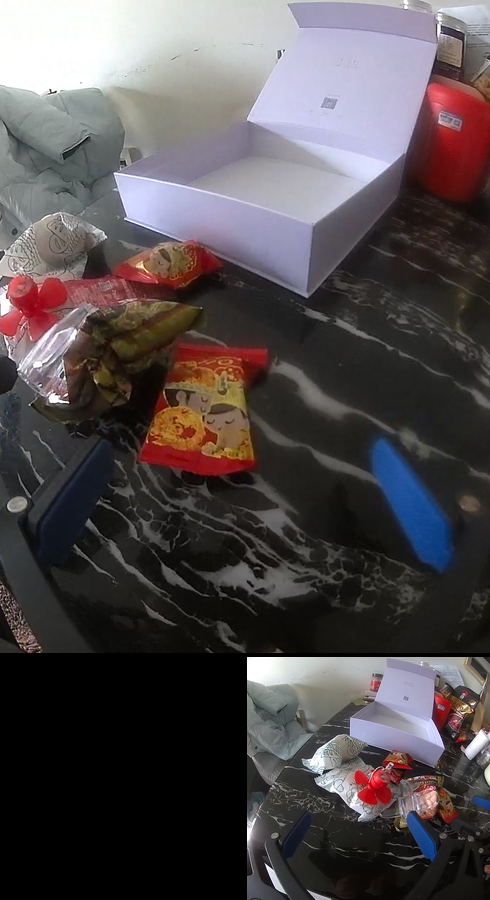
Determine whether the white box near [395, 731] or the red plastic fan near [374, 788] is closer to the camera. the red plastic fan
In this picture, how far from the camera is the black marble table near [344, 844] (millimeters)? 132 millimeters
Quick one: depth of the surface at [294, 700] (millimeters)? 519 millimeters
What's the distance between the surface at [294, 700] and the white box near [395, 731] (millimeters)? 759 millimeters
The surface at [313, 783] vs the surface at [325, 688], which is nearer the lens? the surface at [313, 783]
Camera distance of the surface at [385, 747] (millimeters)? 257 millimeters
how far away is the surface at [397, 749] from the camera in this shot
Use millimeters. 250 millimeters
